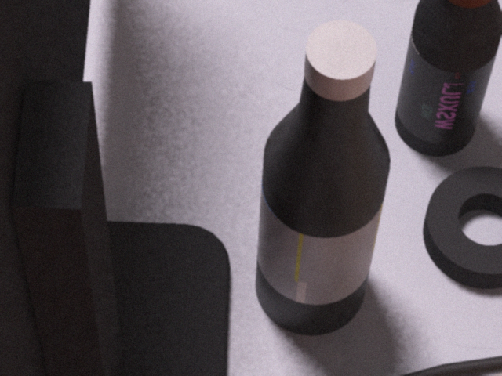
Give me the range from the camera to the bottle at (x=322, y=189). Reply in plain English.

751 mm from the camera.

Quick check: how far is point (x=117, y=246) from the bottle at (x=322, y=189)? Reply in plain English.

Roughly 180 mm in a straight line.

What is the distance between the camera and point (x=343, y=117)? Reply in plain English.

Estimated at 715 mm.

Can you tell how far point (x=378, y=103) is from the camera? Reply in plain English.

The camera is 955 mm from point (x=378, y=103).

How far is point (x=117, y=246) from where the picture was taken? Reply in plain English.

It's about 894 mm away.

